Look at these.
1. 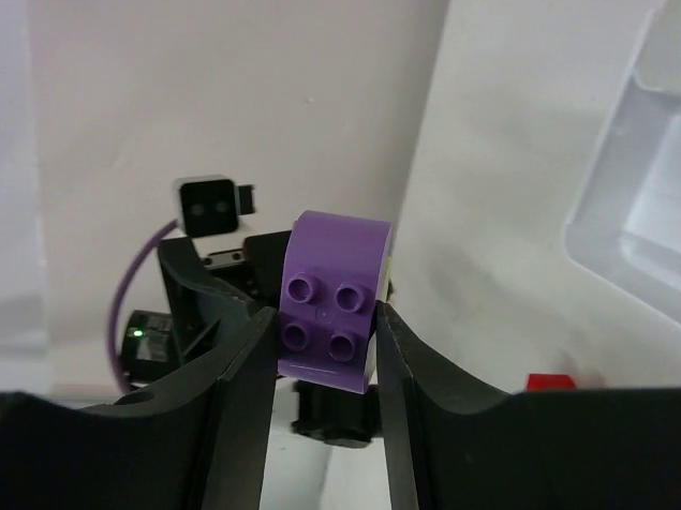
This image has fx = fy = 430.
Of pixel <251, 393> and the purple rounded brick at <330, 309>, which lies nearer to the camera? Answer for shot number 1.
Of pixel <251, 393> and the purple rounded brick at <330, 309>, the camera is closer to pixel <251, 393>.

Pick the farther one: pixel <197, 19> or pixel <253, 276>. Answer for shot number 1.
Between pixel <197, 19> and pixel <253, 276>, the more distant from the lens is pixel <197, 19>.

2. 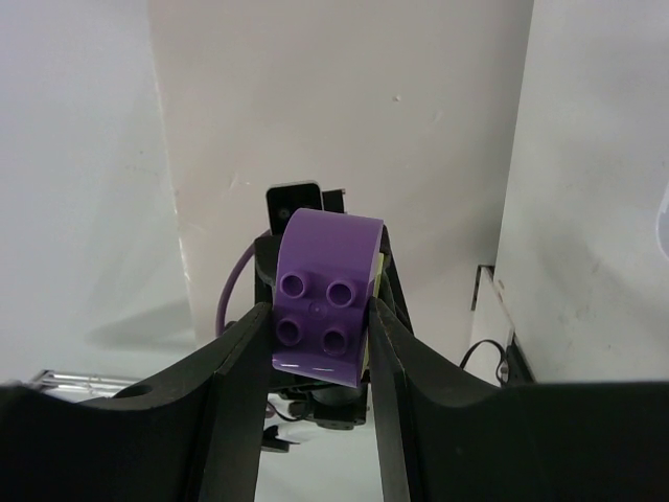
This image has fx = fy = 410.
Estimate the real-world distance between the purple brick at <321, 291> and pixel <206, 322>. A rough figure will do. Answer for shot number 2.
The purple brick at <321, 291> and pixel <206, 322> sit about 75 cm from each other.

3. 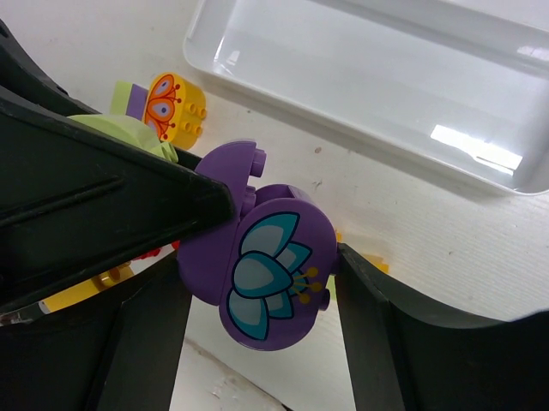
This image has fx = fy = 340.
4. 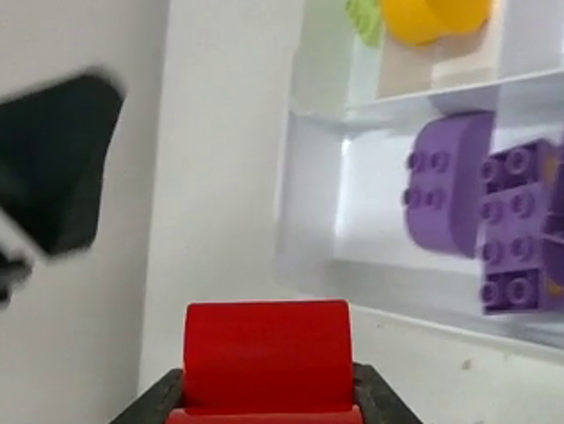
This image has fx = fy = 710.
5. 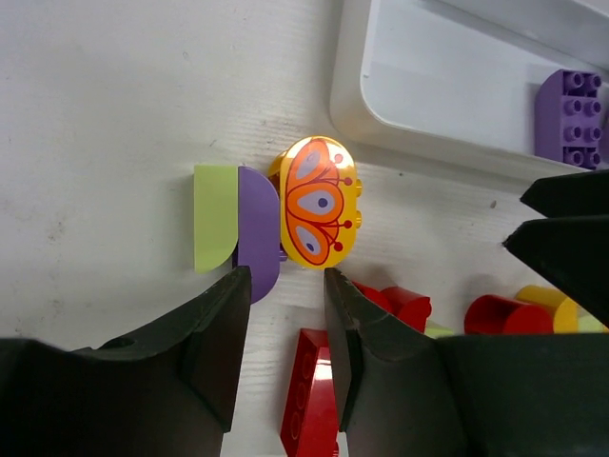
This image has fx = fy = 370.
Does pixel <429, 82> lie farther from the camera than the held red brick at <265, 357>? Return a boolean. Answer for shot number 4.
True

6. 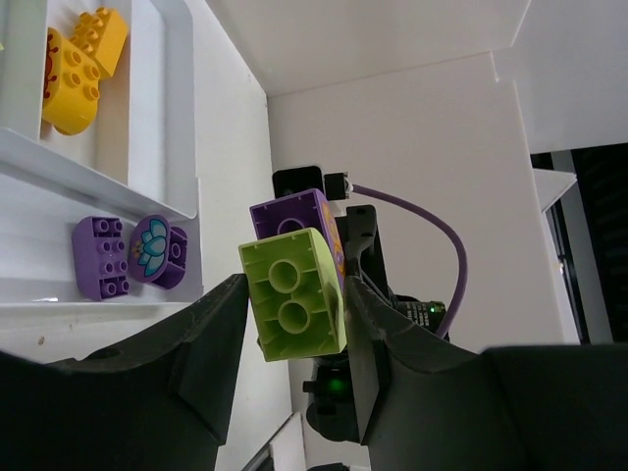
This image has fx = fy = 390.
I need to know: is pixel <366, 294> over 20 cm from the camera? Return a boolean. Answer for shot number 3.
False

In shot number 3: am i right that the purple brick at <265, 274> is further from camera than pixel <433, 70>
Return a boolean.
False

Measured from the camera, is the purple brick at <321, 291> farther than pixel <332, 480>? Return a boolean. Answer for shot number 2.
False

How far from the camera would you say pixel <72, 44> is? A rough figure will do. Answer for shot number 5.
The distance from the camera to pixel <72, 44> comes out to 17 cm.

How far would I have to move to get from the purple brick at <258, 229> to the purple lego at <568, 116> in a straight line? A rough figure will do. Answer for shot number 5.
The purple brick at <258, 229> and the purple lego at <568, 116> sit about 21 cm from each other.

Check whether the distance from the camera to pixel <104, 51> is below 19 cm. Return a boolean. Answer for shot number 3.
False

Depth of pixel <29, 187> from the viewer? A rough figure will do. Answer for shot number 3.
Pixel <29, 187> lies at roughly 10 cm from the camera.

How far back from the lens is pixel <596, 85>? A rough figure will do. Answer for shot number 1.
The distance from the camera to pixel <596, 85> comes out to 30 cm.

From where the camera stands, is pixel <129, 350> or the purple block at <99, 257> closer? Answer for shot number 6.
Looking at pixel <129, 350> and the purple block at <99, 257>, the camera sits closer to pixel <129, 350>.

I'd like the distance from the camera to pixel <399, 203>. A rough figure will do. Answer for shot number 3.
In camera coordinates, pixel <399, 203> has a depth of 25 cm.

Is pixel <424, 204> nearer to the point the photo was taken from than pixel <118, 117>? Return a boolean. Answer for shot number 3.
False

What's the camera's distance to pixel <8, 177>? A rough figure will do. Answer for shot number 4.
The distance from the camera to pixel <8, 177> is 26 cm.

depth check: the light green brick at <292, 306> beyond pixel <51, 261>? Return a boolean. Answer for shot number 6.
False

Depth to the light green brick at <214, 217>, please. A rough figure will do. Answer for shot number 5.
The photo places the light green brick at <214, 217> at a depth of 16 cm.

